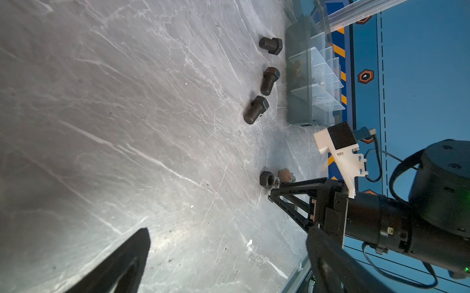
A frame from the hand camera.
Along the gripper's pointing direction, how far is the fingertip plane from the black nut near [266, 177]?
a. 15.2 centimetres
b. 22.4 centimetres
a
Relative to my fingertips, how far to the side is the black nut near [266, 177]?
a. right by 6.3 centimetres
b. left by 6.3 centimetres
a
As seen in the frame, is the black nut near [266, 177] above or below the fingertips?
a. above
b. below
a
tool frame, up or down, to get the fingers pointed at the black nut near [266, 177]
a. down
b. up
a
